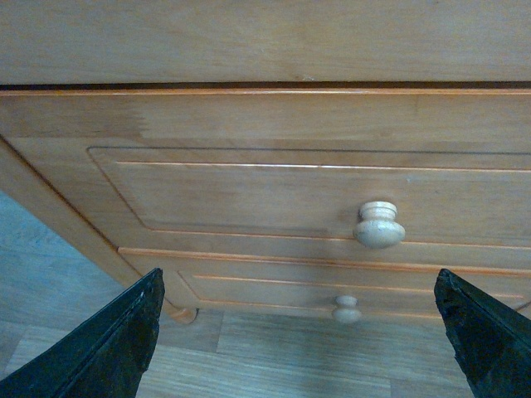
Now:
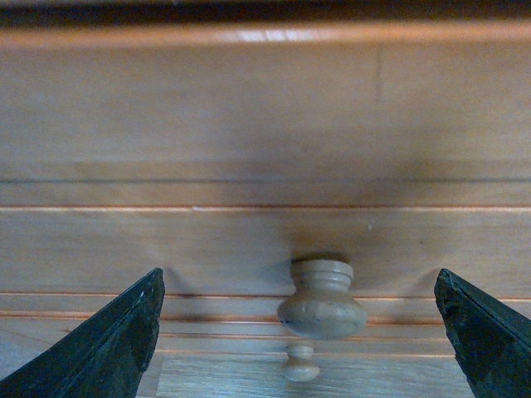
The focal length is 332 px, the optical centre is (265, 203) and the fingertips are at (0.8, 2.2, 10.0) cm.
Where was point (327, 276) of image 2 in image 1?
[383, 210]
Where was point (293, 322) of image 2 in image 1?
[364, 232]
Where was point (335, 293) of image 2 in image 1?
[387, 218]
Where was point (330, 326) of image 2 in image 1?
[386, 234]
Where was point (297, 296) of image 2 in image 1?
[365, 219]
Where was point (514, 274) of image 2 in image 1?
[495, 220]
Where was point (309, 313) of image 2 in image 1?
[374, 226]
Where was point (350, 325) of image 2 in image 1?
[396, 234]
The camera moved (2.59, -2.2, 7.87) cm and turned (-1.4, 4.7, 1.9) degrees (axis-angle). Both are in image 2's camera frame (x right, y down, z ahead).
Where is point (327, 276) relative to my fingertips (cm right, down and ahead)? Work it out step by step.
Same point in image 1: (383, 210)
Lens distortion: small
Corrected for the turn = (383, 210) rotated by (1.4, -4.7, -1.9) degrees = (353, 198)
Parallax in y = 198 - 276 = -78 px
Pixels from centre = 198 - 203 = -5 px
Depth = (focal length * move down - pixels from centre * move ahead) / parallax = (332 * (-2.2) - (-5) * 7.87) / (-78) = (-730.4 - (-39.35)) / (-78) = -691.05 / (-78) = 8.9 cm
Right of the camera = (x - centre x) * depth / focal length = (327 - 265) * 8.9 / 332 = 1.7 cm
Down from the camera = (y - centre y) * depth / focal length = (276 - 203) * 8.9 / 332 = 2.0 cm
Offset = (right, down, depth) - fingertips = (1.7, 2.0, 8.9) - (0.8, 2.2, 10.0) = (0.9, -0.2, -1.1) cm
If I closed now, would that point be between the fingertips? yes
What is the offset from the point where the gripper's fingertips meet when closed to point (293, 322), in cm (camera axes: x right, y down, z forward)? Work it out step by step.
Same point in image 1: (364, 232)
Lens distortion: small
Corrected for the turn = (364, 232) rotated by (1.4, -4.7, -1.9) degrees = (336, 221)
Parallax in y = 221 - 322 = -101 px
Pixels from centre = 221 - 203 = 18 px
Depth = (focal length * move down - pixels from centre * move ahead) / parallax = (332 * (-2.2) - 18 * 7.87) / (-101) = (-730.4 - 141.66) / (-101) = -872.06 / (-101) = 8.6 cm
Right of the camera = (x - centre x) * depth / focal length = (293 - 265) * 8.6 / 332 = 0.7 cm
Down from the camera = (y - centre y) * depth / focal length = (322 - 203) * 8.6 / 332 = 3.1 cm
Offset = (right, down, depth) - fingertips = (0.7, 3.1, 8.6) - (0.8, 2.2, 10.0) = (-0.1, 0.9, -1.4) cm
If I closed now, would that point be between the fingertips? yes
